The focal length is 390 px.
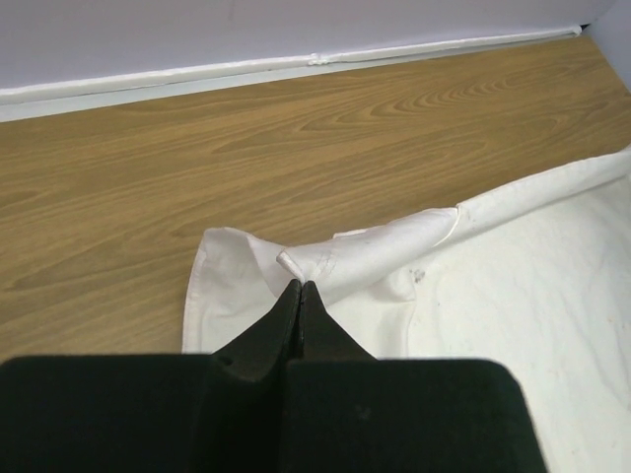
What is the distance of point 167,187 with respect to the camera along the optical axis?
0.345m

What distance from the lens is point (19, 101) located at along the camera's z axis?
0.334 meters

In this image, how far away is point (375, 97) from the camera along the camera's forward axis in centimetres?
45.8

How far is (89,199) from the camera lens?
1.054 feet

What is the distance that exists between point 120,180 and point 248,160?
11.6cm

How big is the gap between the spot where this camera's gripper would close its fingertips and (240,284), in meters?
0.189

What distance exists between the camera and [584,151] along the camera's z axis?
0.541 meters

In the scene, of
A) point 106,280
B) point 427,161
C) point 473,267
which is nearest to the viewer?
point 106,280

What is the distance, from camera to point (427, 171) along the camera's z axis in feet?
1.446

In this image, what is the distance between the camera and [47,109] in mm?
339

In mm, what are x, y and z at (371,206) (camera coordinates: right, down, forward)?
(55, -36, 402)

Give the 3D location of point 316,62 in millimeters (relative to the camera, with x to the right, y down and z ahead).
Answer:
(-1, -210, 452)

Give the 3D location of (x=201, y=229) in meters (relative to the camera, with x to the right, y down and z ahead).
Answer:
(-0.103, -0.011, 0.341)

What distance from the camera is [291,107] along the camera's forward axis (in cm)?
41.6

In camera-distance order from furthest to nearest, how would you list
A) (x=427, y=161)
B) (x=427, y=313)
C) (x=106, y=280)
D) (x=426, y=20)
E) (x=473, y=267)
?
(x=426, y=20) → (x=427, y=161) → (x=473, y=267) → (x=427, y=313) → (x=106, y=280)

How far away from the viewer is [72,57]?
1.096 ft

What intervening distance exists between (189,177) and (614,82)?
69.7 cm

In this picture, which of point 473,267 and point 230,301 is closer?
point 230,301

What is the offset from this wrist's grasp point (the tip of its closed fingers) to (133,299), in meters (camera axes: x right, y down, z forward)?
(-0.140, 0.027, 0.156)

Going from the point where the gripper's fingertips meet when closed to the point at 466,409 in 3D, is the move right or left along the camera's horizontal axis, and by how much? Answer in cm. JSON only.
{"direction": "right", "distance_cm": 1.8}

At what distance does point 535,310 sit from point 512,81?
1.099ft

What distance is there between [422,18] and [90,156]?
0.416 m

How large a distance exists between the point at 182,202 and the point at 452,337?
0.284 m

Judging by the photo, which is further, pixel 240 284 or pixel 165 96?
pixel 165 96

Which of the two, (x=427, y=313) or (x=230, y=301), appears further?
(x=427, y=313)

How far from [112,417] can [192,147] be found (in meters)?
0.366

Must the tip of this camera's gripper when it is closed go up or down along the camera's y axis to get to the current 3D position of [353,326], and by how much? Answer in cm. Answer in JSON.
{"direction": "down", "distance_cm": 5.8}
